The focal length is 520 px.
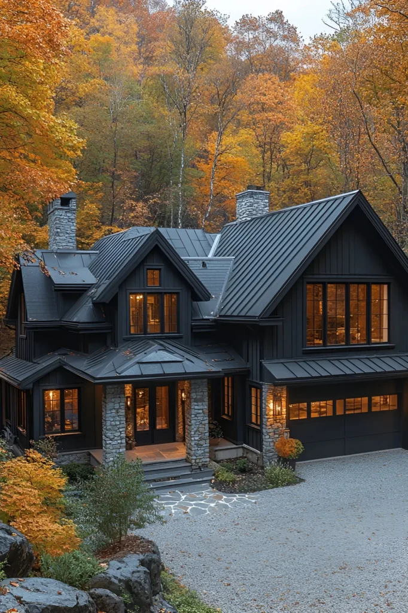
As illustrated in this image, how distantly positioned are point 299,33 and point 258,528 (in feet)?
130

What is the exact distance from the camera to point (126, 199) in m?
28.5

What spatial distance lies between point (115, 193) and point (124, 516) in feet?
75.5

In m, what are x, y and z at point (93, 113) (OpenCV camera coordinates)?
(-5.90, -10.31, 27.80)

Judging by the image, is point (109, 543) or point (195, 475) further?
point (195, 475)

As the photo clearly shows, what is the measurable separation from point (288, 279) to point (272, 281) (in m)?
0.84

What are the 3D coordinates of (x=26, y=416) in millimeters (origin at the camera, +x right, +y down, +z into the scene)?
(-5591, 3467, 16344)

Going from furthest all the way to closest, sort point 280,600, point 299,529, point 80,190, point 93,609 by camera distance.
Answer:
point 80,190 > point 299,529 > point 280,600 > point 93,609

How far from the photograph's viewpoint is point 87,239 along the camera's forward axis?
27156 millimetres

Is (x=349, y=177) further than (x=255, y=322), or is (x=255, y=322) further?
(x=349, y=177)

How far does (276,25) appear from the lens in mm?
40188

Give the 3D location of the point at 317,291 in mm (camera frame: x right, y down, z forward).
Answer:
(3435, -444, 15766)

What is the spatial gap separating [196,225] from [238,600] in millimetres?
25889

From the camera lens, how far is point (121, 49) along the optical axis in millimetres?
35688

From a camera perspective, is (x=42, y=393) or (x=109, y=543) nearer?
(x=109, y=543)

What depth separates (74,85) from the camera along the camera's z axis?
29125mm

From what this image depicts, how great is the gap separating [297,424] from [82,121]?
20701 mm

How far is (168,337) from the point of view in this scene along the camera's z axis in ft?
51.3

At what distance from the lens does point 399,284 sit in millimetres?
17031

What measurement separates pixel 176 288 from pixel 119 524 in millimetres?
8171

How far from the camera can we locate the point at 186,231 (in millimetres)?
20828

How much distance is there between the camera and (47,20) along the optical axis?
41.4 feet

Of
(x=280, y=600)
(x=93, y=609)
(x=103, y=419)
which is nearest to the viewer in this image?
(x=93, y=609)
